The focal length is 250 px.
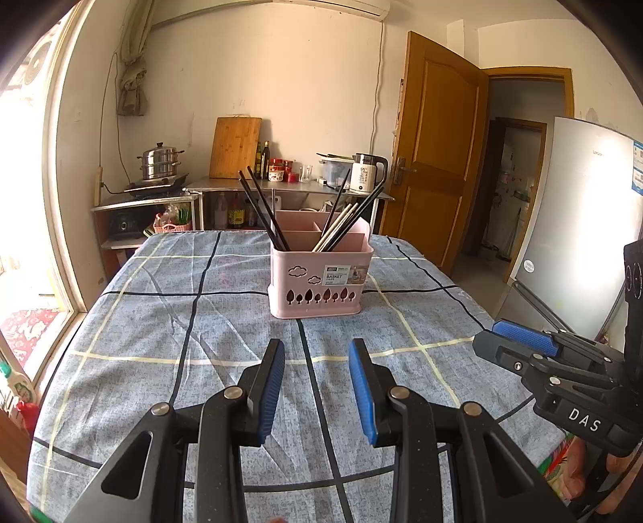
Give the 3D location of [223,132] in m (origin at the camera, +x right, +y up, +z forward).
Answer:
(-0.633, 0.989, 1.334)

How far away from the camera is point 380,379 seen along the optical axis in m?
0.09

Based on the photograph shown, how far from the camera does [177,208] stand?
1.19 meters

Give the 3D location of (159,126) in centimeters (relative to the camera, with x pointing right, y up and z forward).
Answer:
(-110.5, 108.1, 119.5)

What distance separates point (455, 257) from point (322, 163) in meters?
1.33

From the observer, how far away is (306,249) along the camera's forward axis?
36.9 centimetres

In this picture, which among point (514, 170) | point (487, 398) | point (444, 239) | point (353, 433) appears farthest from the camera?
point (514, 170)

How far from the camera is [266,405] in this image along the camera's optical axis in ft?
0.26

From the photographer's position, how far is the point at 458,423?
6.2cm

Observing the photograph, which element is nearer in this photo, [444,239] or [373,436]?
[373,436]

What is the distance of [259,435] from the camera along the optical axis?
2.63 inches

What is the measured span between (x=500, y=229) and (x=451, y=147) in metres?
2.39

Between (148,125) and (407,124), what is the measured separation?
1759 millimetres

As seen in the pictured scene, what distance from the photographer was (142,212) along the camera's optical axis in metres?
1.18

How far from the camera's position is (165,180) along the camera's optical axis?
1.07 m

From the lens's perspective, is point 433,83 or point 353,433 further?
point 433,83

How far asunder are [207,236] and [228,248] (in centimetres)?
10.4
